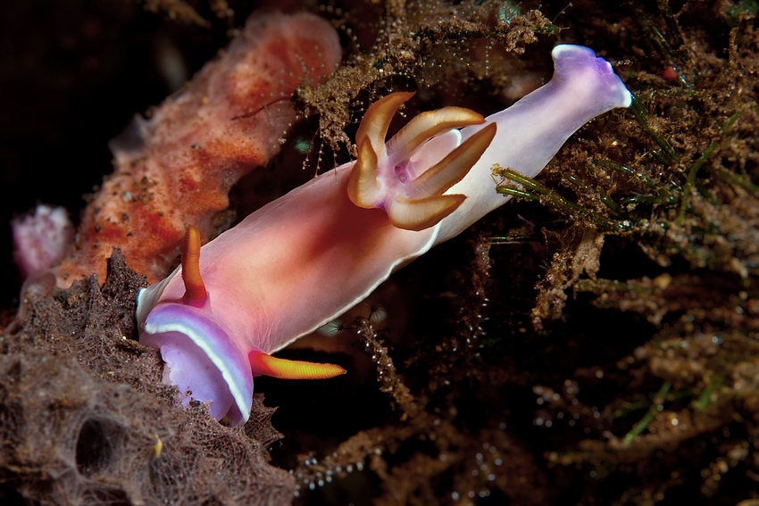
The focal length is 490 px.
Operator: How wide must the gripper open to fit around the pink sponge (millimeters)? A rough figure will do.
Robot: 12 millimetres
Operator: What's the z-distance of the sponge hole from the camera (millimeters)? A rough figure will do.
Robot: 34 millimetres
